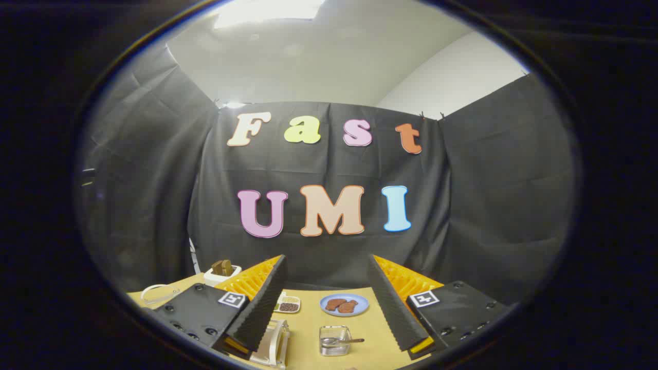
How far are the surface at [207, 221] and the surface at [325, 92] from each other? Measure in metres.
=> about 2.54 metres
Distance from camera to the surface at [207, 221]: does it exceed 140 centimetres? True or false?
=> false
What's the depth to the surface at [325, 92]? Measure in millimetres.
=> about 2226 millimetres
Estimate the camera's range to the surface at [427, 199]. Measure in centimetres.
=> about 96 centimetres
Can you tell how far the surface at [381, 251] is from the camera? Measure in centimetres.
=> about 90 centimetres
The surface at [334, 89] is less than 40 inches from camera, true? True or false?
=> false
